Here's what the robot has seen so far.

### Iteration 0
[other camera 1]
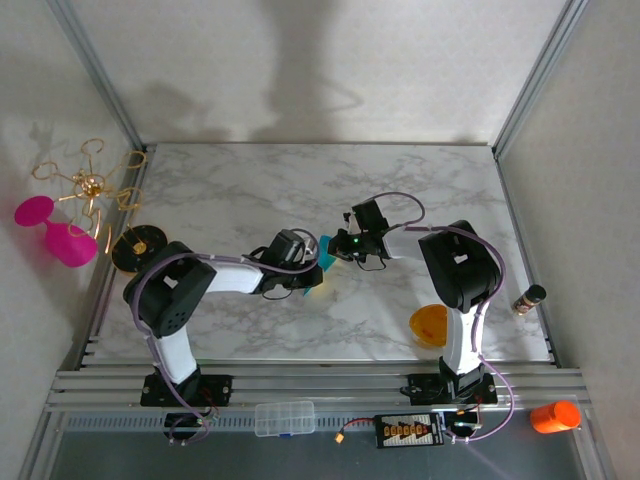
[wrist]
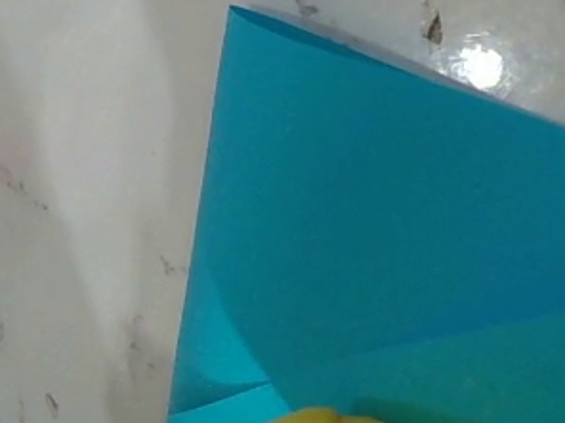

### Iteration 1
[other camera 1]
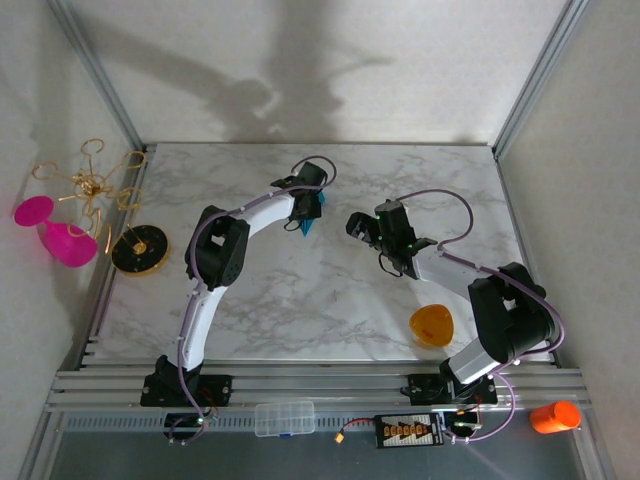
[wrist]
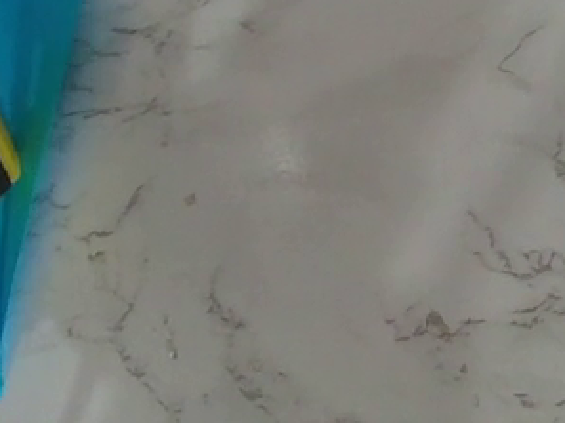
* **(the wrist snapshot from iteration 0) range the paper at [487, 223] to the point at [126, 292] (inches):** 3
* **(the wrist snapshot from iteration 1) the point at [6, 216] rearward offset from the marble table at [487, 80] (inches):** 3
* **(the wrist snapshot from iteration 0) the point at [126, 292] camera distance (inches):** 5
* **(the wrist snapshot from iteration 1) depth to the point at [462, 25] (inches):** 7
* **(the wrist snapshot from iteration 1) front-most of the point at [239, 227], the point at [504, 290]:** point at [504, 290]
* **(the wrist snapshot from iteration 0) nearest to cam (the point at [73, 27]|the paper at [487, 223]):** paper at [487, 223]
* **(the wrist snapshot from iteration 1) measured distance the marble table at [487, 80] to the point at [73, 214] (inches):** 6
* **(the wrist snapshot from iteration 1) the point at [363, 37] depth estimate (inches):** 8
